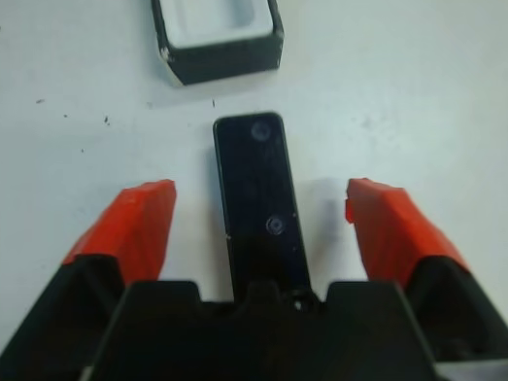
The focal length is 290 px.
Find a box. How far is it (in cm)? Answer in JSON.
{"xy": [212, 17], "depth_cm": 11.3}
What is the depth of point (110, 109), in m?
0.129
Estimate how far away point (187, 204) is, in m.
0.124
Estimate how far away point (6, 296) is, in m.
0.115
